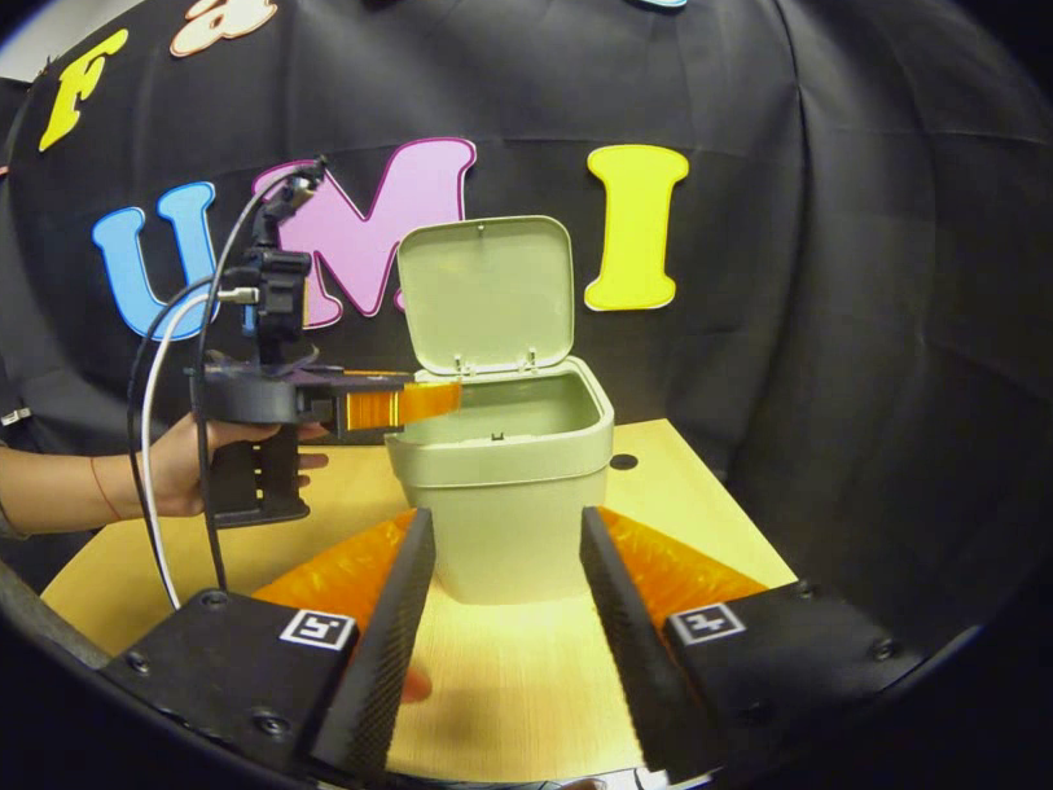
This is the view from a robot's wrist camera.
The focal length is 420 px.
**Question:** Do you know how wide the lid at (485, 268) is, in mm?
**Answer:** About 190mm

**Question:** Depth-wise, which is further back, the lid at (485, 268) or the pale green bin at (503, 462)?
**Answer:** The lid

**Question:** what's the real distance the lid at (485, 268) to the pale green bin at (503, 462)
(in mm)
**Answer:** About 244mm

